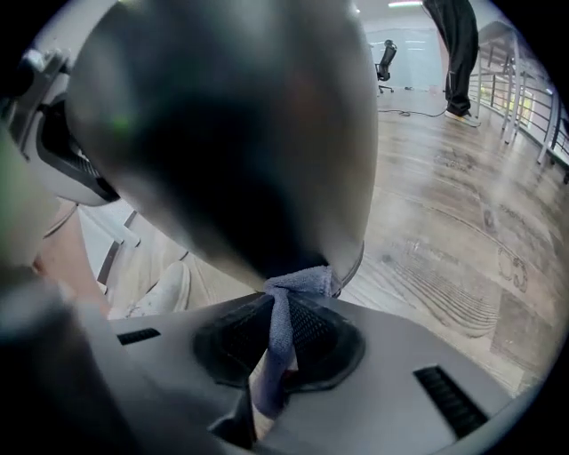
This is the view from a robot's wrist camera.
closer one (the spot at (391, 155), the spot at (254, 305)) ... spot at (254, 305)
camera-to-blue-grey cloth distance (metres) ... 0.094
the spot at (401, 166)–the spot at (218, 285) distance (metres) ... 0.511
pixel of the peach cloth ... can't see any peach cloth
